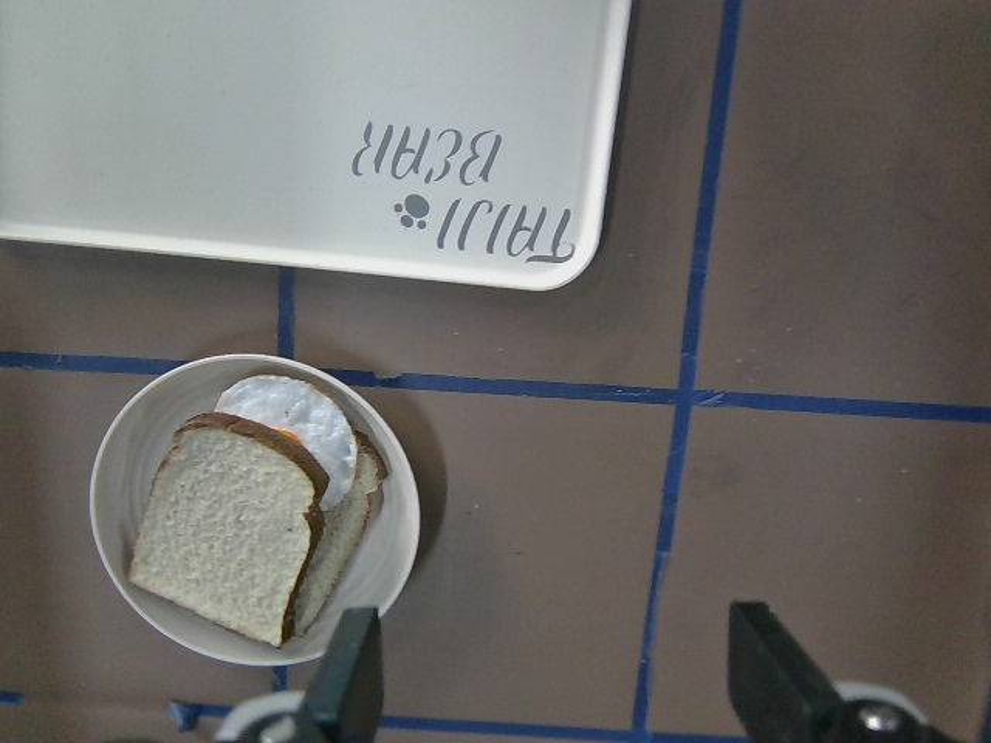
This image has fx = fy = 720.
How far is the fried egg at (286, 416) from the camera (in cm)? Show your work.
True size ≈ 8.5 cm
Edges: (245, 379), (353, 477)
Size in pixels = √((353 - 245)² + (477 - 379)²) = 146 px
Distance = focal length · true size / size in pixels = 720 · 8.5 / 146 = 41.9 cm
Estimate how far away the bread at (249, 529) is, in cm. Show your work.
True size ≈ 10.3 cm
Edges: (149, 500), (314, 548)
Size in pixels = √((314 - 149)² + (548 - 500)²) = 172 px
Distance = focal length · true size / size in pixels = 720 · 10.3 / 172 = 43.1 cm
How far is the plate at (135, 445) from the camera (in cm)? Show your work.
True size ≈ 19.9 cm
Edges: (122, 593), (384, 421)
Size in pixels = √((384 - 122)² + (593 - 421)²) = 313 px
Distance = focal length · true size / size in pixels = 720 · 19.9 / 313 = 45.8 cm
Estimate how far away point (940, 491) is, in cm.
44.7
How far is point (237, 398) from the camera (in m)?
0.42
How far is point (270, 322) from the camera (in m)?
0.43
